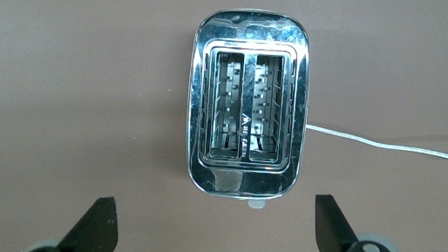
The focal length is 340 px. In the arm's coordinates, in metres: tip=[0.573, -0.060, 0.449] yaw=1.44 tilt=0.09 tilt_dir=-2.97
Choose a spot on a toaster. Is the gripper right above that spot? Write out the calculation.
Toaster: pixel (247, 103)
Going straight down, the gripper lands at: (234, 115)
Offset right in the picture ≈ 0.018 m
Offset up in the picture ≈ 0.019 m
Picture right, in the arm's axes = (cos(yaw), sin(yaw)) = (cos(1.44), sin(1.44)) = (0.130, 0.991)
Picture up, in the arm's axes = (-sin(yaw), cos(yaw)) = (-0.991, 0.130)
Move = offset right * picture right + offset up * picture up = 0.018 * (0.130, 0.991) + 0.019 * (-0.991, 0.130) = (-0.016, 0.020) m
Goal = tip + move = (0.573, -0.060) + (-0.016, 0.020) = (0.557, -0.040) m
Distance to move = sqrt((-0.016)^2 + 0.020^2) = 0.026 m
Lined up (within 0.02 m)? 0.026 >= 0.02, so no
